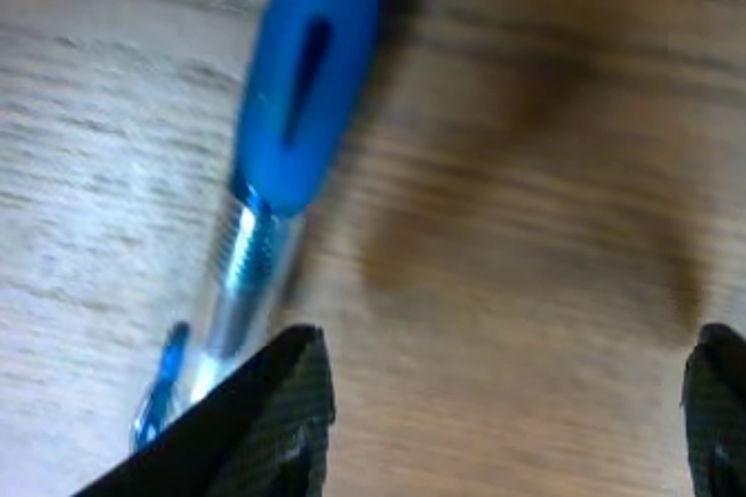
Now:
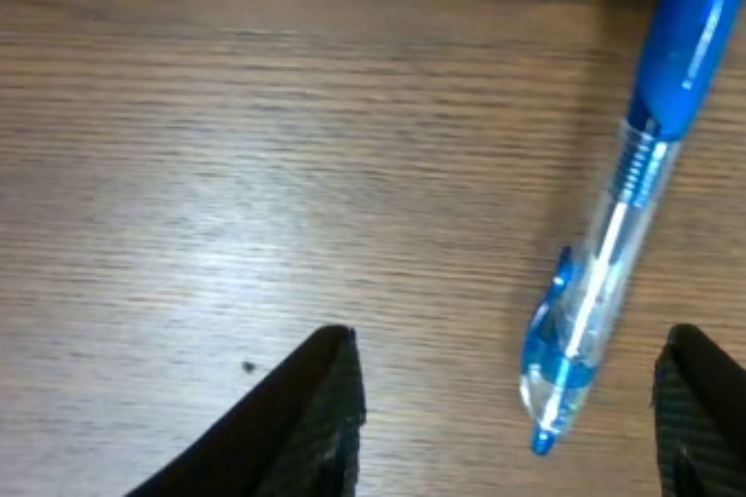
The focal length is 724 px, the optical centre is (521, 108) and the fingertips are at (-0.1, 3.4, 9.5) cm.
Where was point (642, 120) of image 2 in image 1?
[240, 184]
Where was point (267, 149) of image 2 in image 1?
out of view
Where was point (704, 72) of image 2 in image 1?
[326, 131]
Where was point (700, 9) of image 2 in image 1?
[306, 43]
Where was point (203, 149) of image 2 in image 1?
out of view
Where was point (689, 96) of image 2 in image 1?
[306, 161]
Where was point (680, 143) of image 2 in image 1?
[302, 219]
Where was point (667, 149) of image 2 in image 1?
[280, 225]
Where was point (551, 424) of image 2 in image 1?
out of view
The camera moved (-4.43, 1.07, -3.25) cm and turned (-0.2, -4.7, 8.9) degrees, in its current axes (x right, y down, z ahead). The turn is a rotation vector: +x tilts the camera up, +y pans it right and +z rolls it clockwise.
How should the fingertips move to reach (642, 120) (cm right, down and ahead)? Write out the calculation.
Same point in image 1: (240, 184)
Lens distortion: small
With the camera's turn undone = (240, 184) rotated by (0.2, 4.7, -8.9) degrees = (321, 216)
Shift in x = 321 − 642 = -321 px
Pixels from centre = 321 − 521 = -200 px
Depth = (focal length × move right − pixels from centre × move ahead) ÷ shift = (724 × (-4.43) − (-200) × (-3.25)) ÷ (-321) = (-3207.32 − 650) ÷ (-321) = -3857.32 ÷ (-321) = 12.0 cm
Right of the camera = (x − centre x) × depth ÷ focal length = (642 − 521) × 12.0 ÷ 724 = 2.0 cm
Down from the camera = (y − centre y) × depth ÷ focal length = (120 − 108) × 12.0 ÷ 724 = 0.2 cm
Offset = (right, down, depth) − fingertips = (2.0, 0.2, 12.0) − (-0.1, 3.4, 9.5) = (2.1, -3.2, 2.5) cm
Between the fingers? no
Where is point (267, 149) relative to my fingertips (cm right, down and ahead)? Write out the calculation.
Same point in image 1: out of view, so can't triangulate
Depth ≈ 14.1 cm
Right of the camera = (x − centre x) × depth ÷ focal length = (267 − 521) × 14.1 ÷ 724 = -4.9 cm
Down from the camera = (y − centre y) × depth ÷ focal length = (149 − 108) × 14.1 ÷ 724 = 0.8 cm
Offset = (right, down, depth) − fingertips = (-4.9, 0.8, 14.1) − (-0.1, 3.4, 9.5) = (-4.8, -2.6, 4.6) cm
Between the fingers? no
